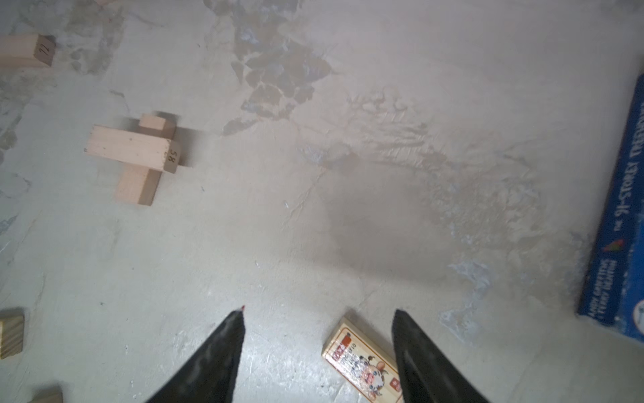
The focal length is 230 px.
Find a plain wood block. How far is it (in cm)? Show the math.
Location: (137, 148)
Edges: (89, 139), (179, 158)
Size in the image = sqrt((179 - 89)^2 + (158 - 139)^2) = 92 px
Physical size ≈ 7.6 cm
Depth = focal length * physical size / size in the image = 230 * 7.6 / 92 = 19.0 cm
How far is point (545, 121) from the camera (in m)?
0.190
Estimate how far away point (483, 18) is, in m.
0.209
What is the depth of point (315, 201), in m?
0.197
